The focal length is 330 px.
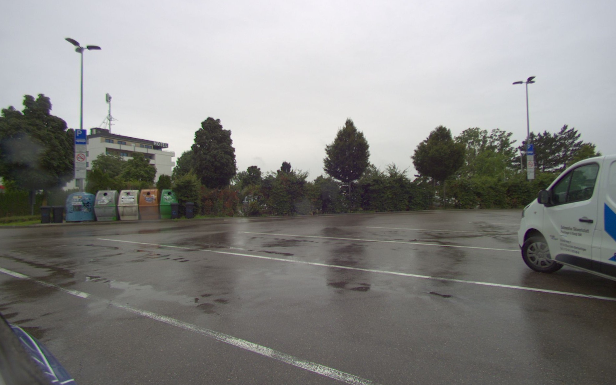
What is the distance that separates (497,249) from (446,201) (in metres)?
18.1

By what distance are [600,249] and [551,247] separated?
96 cm

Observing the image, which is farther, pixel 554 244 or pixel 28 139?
pixel 28 139

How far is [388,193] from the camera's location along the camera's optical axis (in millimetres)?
23452

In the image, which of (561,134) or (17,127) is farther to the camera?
(561,134)

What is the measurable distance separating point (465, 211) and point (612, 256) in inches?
865

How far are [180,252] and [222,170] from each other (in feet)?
21.5

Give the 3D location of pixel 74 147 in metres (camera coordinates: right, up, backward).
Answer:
(-13.75, 2.56, -18.99)

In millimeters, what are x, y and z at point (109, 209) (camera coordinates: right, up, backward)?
(-10903, -890, -17782)

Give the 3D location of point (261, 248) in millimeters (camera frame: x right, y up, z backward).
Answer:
(-2994, -3514, -21244)

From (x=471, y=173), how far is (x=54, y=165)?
169ft

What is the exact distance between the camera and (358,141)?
73.7ft

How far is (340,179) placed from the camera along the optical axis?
918 inches

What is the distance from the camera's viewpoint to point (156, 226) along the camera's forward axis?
16.4m

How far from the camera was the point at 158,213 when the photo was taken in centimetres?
1908

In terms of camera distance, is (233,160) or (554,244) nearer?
(554,244)

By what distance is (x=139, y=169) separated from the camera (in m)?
33.6

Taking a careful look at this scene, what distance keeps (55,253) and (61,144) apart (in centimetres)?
1550

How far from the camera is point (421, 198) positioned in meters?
24.0

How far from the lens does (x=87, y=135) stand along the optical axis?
1910 cm

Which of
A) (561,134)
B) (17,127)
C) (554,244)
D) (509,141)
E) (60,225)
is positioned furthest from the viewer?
(509,141)

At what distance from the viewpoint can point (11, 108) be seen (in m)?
19.1

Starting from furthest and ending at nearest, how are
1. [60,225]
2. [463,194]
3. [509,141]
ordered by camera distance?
[509,141]
[463,194]
[60,225]
